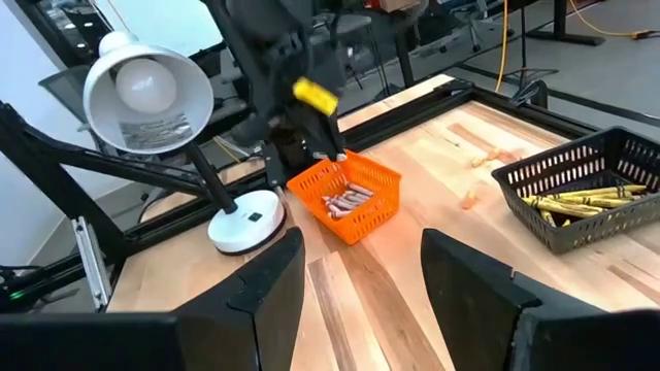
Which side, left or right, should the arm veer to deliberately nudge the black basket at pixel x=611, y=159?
right

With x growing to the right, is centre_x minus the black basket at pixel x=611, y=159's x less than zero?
yes

